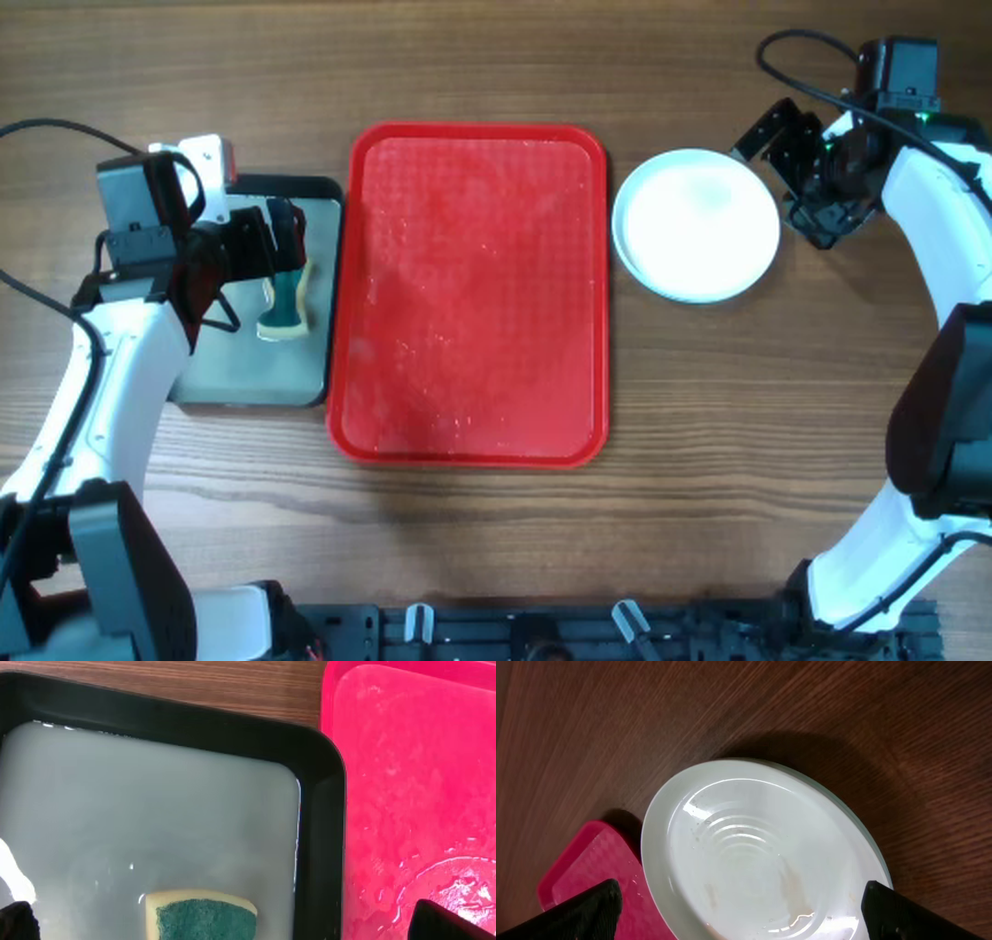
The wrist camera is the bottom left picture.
Q1. how far left or right do the fingers have to go to be in line with the red tray seen at (464, 778)
[inches]
A1. right by 6.4

Q2. how far left or right do the fingers have to go to be in line with the black-rimmed grey tray seen at (323, 846)
[inches]
A2. right by 2.1

Q3. What about the sponge seen at (224, 933), within 1 inch of the jaw tips?
A3. No

Q4. remaining gripper advance to the black-rimmed grey tray seen at (323, 846)? [inches] Leave out the unit.
A4. 3.6

